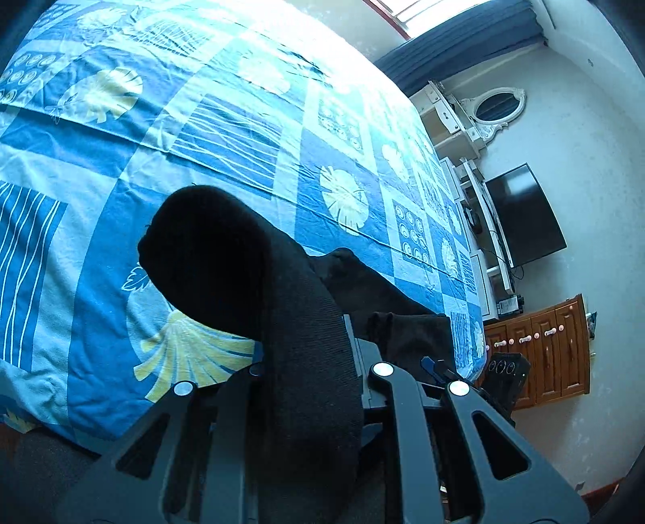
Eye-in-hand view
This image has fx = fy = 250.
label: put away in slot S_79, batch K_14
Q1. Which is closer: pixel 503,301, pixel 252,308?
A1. pixel 252,308

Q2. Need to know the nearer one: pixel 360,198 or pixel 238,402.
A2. pixel 238,402

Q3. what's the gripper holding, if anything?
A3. it's holding a piece of black fabric.

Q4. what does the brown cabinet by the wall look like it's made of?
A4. it looks like it's made of wood.

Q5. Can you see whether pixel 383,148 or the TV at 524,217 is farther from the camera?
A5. the TV at 524,217

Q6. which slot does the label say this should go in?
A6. slot S_79

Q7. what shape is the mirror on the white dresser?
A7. it's oval.

